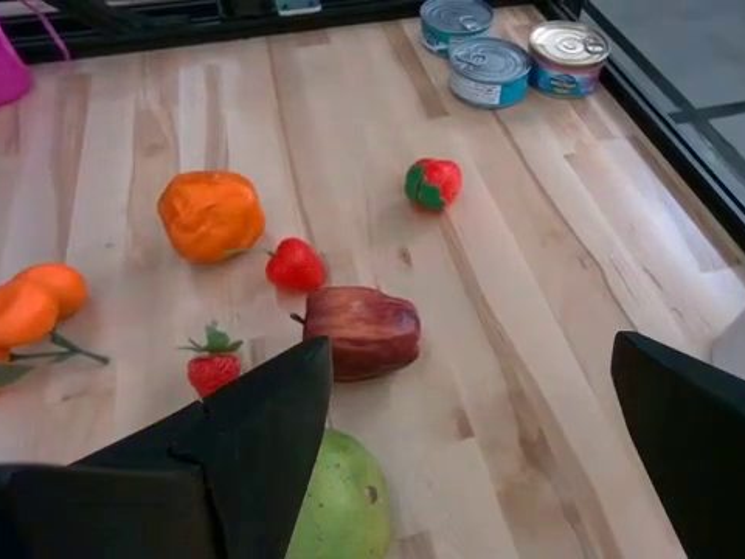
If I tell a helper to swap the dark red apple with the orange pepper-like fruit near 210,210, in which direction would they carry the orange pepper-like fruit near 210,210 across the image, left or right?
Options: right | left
right
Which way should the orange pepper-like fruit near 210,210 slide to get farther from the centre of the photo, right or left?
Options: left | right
left
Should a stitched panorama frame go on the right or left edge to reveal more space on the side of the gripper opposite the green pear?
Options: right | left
right
